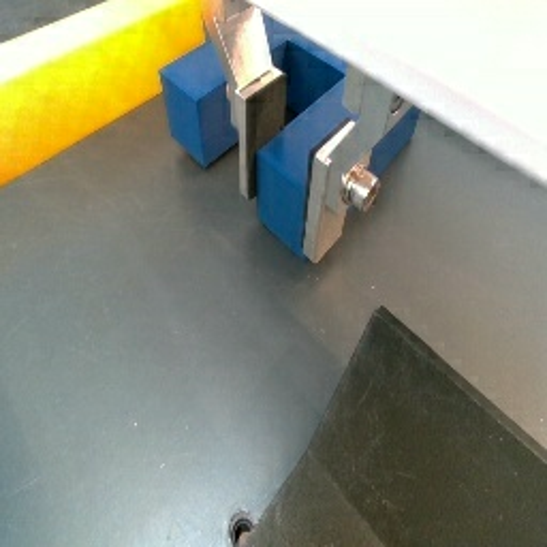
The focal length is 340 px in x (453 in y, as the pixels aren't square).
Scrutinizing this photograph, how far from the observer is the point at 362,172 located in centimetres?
11.6

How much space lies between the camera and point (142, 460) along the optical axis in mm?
111

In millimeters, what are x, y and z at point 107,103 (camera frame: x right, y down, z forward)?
(-99, -81, 207)

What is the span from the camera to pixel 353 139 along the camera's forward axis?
10.8cm

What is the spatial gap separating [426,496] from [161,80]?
7.34 inches

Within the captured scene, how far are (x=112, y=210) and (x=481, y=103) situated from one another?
0.535 ft

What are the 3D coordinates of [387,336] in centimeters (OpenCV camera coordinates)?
(3.3, 1.2, 9.0)

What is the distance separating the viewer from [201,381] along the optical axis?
12.4cm

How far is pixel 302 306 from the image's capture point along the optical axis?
14.0 cm

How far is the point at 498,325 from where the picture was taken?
13.3 cm

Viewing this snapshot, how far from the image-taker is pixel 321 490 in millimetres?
99

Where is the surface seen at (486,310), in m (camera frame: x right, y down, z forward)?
(0.090, 0.011, 0.136)

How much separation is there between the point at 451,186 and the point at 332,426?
5.01 inches

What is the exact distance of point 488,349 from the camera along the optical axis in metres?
0.13

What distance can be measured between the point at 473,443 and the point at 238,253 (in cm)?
10.5

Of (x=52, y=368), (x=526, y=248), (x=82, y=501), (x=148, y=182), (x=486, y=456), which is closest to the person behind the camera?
(x=486, y=456)

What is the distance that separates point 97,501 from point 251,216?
10.8cm

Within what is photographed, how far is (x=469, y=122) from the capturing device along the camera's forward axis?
0.06 metres

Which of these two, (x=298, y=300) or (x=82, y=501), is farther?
(x=298, y=300)

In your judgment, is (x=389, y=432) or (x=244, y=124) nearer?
(x=389, y=432)

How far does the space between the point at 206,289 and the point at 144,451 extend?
5.4cm

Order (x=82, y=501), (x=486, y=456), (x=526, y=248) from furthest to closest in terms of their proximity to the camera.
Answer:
(x=526, y=248), (x=82, y=501), (x=486, y=456)
